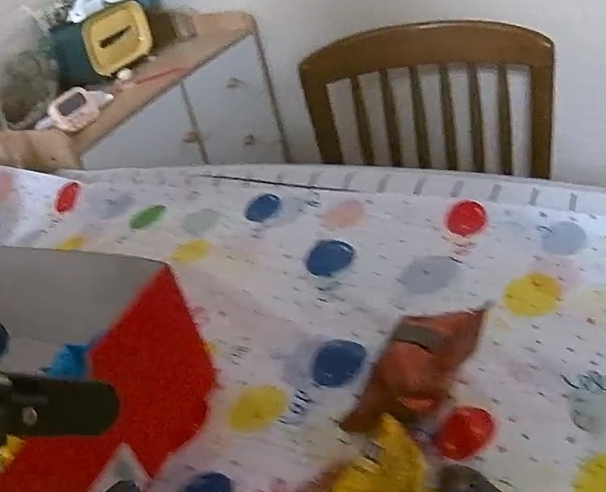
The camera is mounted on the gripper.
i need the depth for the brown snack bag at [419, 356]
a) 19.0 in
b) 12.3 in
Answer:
b) 12.3 in
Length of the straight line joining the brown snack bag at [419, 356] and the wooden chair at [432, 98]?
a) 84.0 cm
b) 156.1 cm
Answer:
a) 84.0 cm
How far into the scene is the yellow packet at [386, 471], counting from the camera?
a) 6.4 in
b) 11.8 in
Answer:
b) 11.8 in
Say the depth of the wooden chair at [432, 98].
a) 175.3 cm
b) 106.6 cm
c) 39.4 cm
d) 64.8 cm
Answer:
b) 106.6 cm
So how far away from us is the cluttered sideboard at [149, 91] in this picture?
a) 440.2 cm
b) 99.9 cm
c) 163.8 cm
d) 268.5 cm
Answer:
b) 99.9 cm
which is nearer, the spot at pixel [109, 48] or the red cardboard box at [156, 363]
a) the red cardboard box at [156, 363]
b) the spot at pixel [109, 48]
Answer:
a) the red cardboard box at [156, 363]
